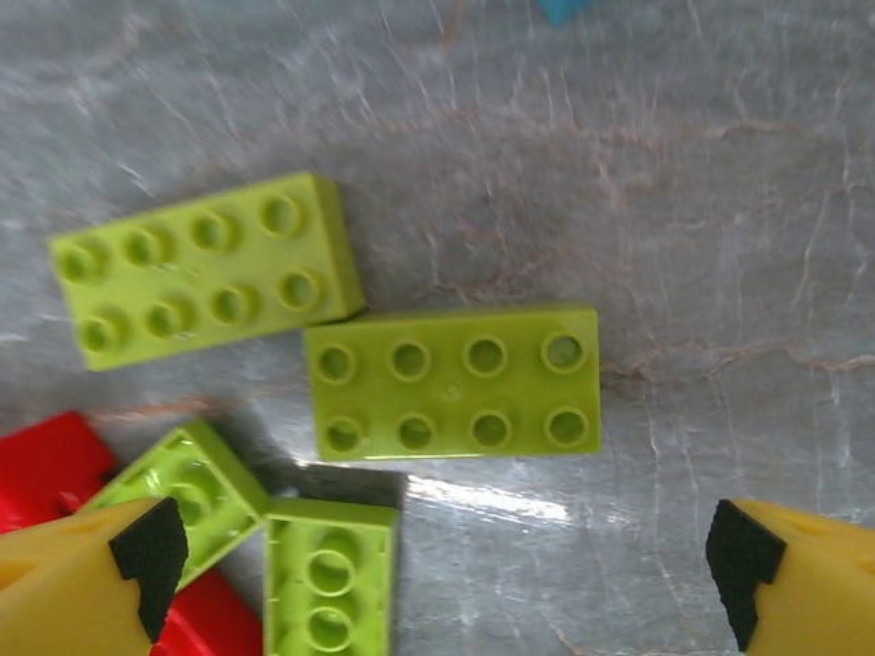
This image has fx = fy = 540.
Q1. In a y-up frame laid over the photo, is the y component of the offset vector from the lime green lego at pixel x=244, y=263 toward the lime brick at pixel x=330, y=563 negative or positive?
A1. negative

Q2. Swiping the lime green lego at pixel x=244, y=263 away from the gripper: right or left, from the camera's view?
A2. left

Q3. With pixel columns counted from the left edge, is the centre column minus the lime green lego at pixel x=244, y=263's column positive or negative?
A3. positive

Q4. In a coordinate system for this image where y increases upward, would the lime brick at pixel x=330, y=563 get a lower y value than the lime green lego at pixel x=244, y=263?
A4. yes

